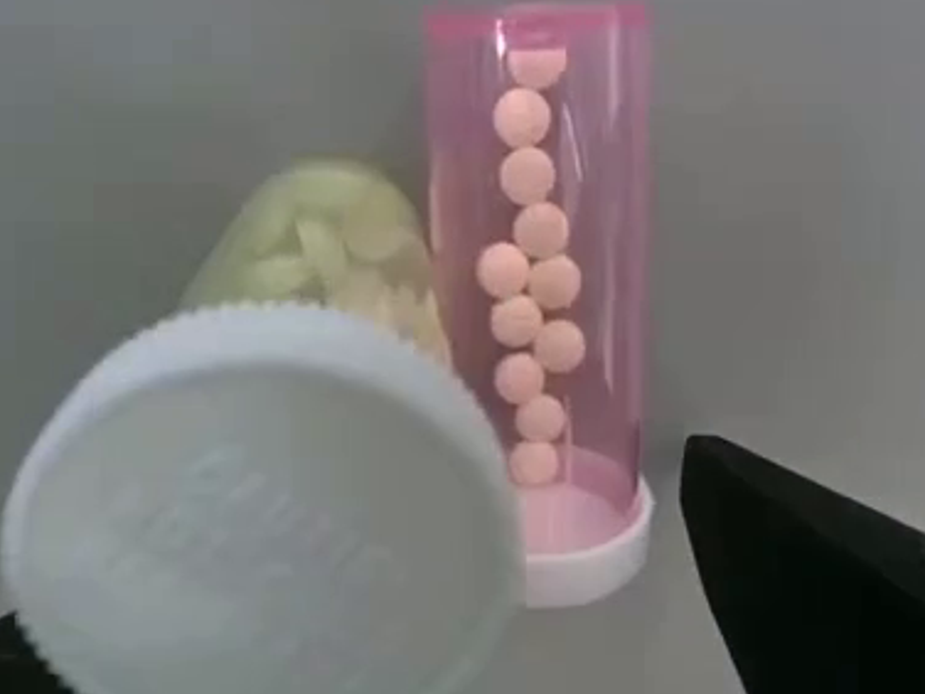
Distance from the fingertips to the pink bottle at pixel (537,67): 5.4 cm.
